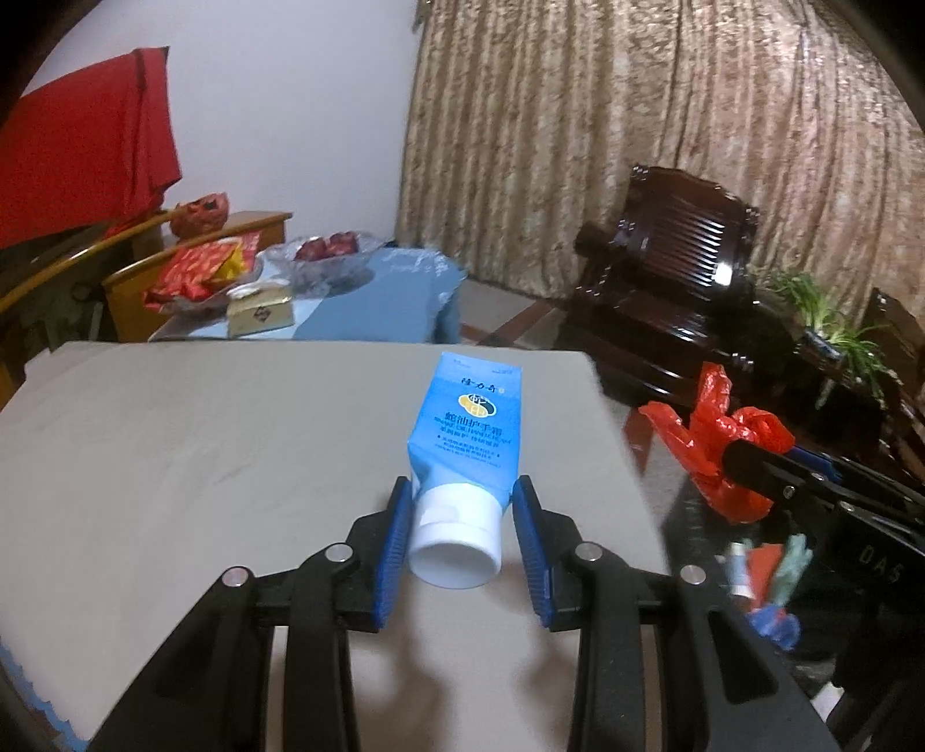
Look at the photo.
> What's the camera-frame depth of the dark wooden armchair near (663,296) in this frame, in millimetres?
1489 millimetres.
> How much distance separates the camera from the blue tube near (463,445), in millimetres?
140 millimetres.
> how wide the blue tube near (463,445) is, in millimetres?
41 millimetres.
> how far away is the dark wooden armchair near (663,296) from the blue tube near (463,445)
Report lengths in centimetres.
173.7 centimetres.
